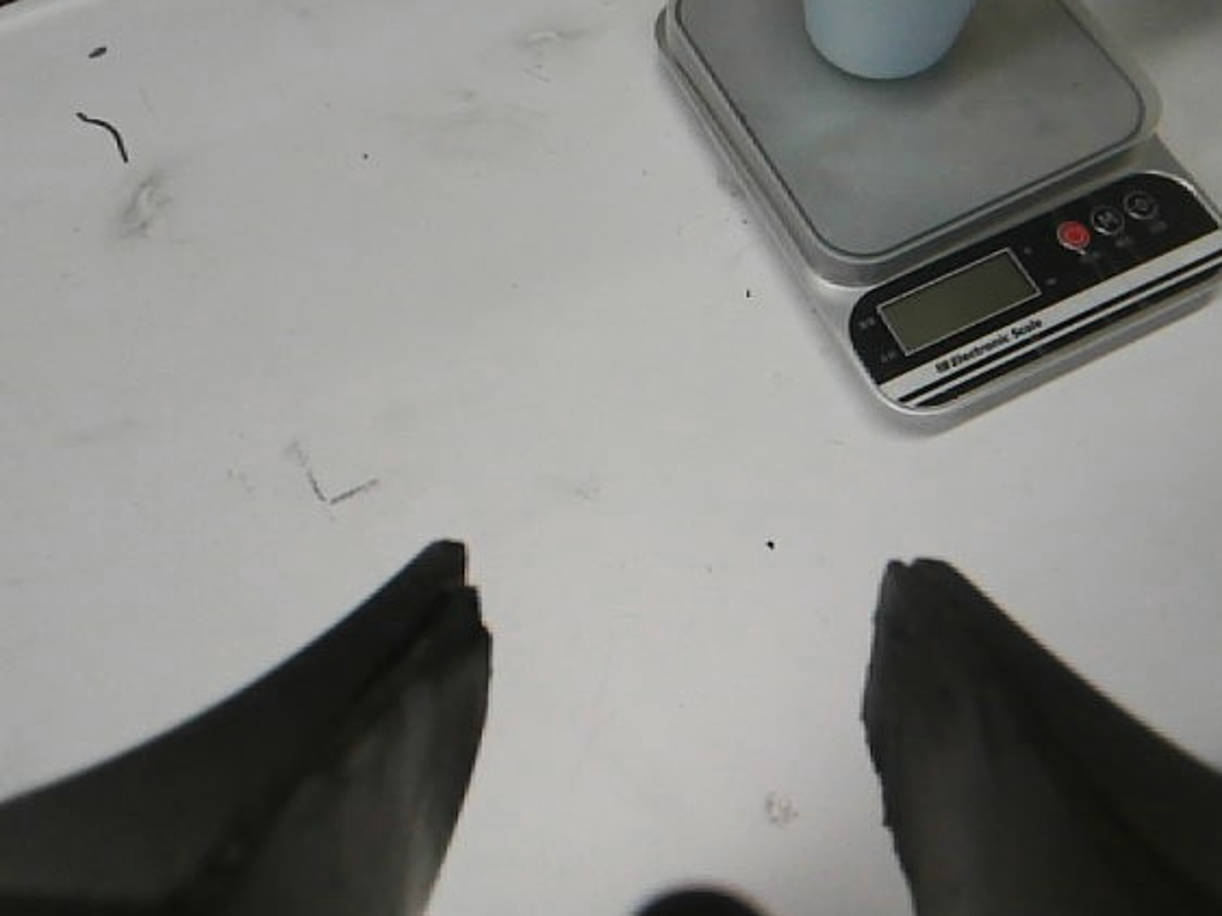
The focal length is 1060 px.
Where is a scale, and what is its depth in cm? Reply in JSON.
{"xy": [986, 222], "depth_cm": 37.5}
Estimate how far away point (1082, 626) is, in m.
0.343
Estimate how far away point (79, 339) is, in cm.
39.1
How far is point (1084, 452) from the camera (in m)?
0.368
